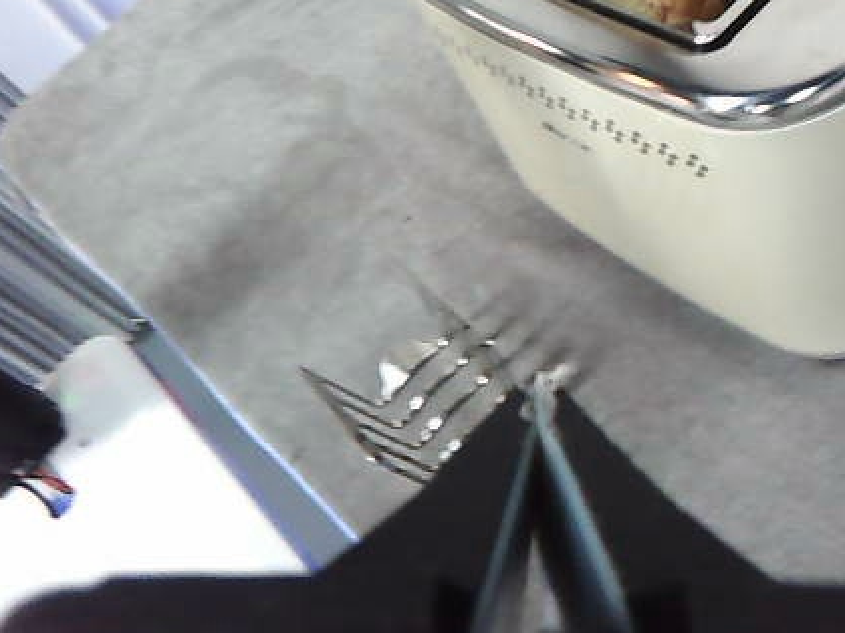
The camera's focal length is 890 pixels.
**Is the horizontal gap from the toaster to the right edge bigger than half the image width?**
No

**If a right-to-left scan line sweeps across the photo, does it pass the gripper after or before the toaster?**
After

